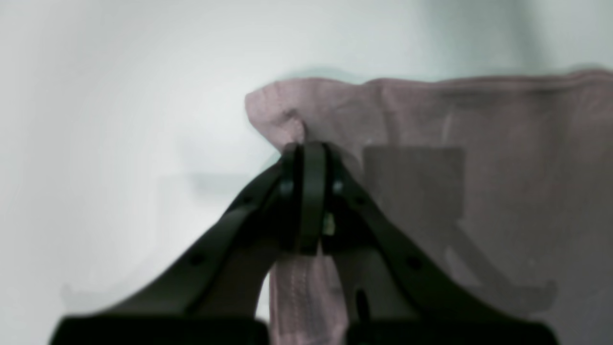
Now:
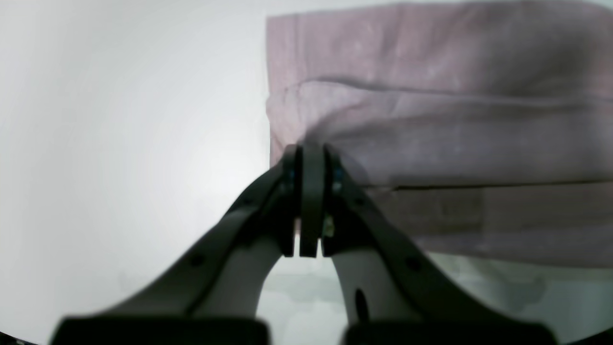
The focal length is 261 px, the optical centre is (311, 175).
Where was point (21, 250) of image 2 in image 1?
out of view
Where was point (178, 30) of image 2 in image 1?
out of view
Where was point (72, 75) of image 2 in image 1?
out of view
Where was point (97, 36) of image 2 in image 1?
out of view
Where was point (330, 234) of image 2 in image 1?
on the gripper
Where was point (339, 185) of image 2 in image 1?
on the gripper
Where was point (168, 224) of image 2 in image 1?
out of view
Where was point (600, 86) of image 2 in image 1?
out of view
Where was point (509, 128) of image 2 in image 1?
out of view
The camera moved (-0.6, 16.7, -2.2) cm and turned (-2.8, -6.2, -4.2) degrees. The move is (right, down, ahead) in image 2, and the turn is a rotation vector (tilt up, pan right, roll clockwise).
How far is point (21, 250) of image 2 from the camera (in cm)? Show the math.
Match in image 1: out of view, so can't triangulate
Estimated depth ≈ 19.6 cm
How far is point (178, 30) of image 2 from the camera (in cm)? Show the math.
Match in image 1: out of view, so can't triangulate
Estimated depth ≈ 15.7 cm
